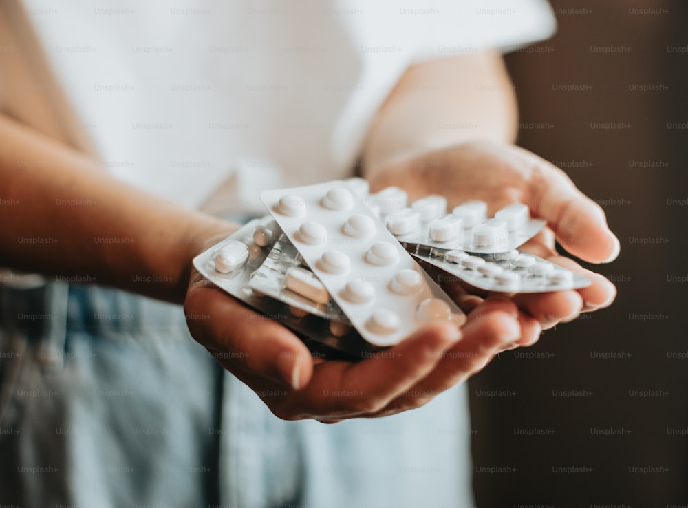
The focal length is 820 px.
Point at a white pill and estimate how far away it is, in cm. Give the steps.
Pixel: (306, 285)
Opposite edges: (287, 272), (329, 300)
Size in pixels = sqrt((329 - 287)^2 + (300 - 272)^2) = 50 px
Real size ≈ 1.8 cm
Distance from the camera = focal length * real size / size in pixels = 820 * 1.8 / 50 = 29.5 cm
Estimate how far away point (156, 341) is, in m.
0.374
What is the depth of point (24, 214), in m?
0.370
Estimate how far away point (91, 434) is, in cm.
37.1
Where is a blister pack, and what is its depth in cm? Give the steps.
Pixel: (360, 261)
Opposite edges: (274, 190), (460, 323)
Size in pixels = sqrt((460 - 274)^2 + (323 - 190)^2) = 229 px
Real size ≈ 8.7 cm
Distance from the camera = focal length * real size / size in pixels = 820 * 8.7 / 229 = 31.2 cm
